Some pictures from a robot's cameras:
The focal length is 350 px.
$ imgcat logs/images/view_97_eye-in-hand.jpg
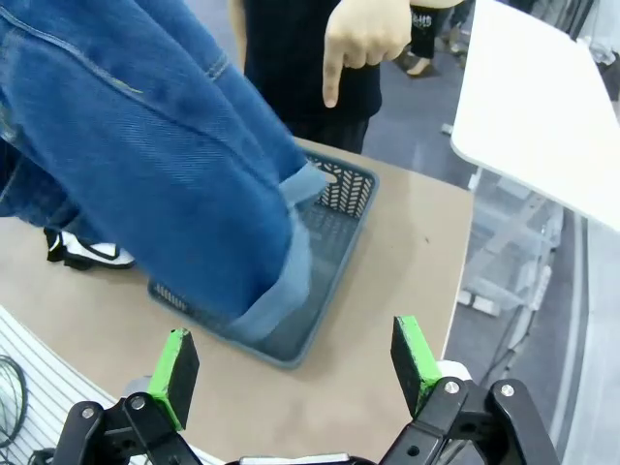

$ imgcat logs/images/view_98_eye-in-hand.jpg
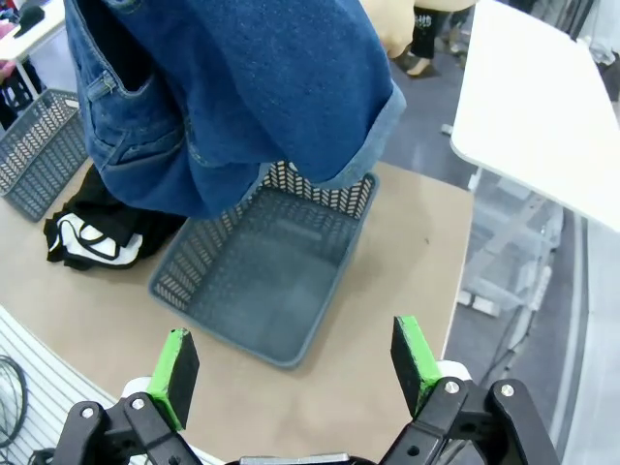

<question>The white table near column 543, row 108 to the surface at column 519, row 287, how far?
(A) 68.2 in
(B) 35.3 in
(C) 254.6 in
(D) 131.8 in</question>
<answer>(B) 35.3 in</answer>
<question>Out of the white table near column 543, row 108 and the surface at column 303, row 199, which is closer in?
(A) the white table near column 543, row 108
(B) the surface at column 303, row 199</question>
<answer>(B) the surface at column 303, row 199</answer>
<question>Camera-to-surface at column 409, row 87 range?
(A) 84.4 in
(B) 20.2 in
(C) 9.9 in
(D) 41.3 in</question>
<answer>(A) 84.4 in</answer>
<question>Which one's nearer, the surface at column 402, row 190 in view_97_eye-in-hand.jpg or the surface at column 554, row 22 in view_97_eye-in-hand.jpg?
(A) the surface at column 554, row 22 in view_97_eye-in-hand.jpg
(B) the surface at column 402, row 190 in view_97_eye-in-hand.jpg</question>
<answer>(B) the surface at column 402, row 190 in view_97_eye-in-hand.jpg</answer>
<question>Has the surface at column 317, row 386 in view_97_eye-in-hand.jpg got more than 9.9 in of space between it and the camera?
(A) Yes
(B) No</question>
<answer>(A) Yes</answer>
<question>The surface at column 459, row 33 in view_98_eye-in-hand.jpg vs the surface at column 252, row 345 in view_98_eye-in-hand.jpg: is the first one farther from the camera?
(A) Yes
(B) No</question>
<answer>(A) Yes</answer>
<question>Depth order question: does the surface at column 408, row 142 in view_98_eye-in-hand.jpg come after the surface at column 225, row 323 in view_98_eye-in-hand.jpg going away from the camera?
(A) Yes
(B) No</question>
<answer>(A) Yes</answer>
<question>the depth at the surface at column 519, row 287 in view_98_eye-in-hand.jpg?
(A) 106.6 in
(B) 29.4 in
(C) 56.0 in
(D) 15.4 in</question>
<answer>(C) 56.0 in</answer>
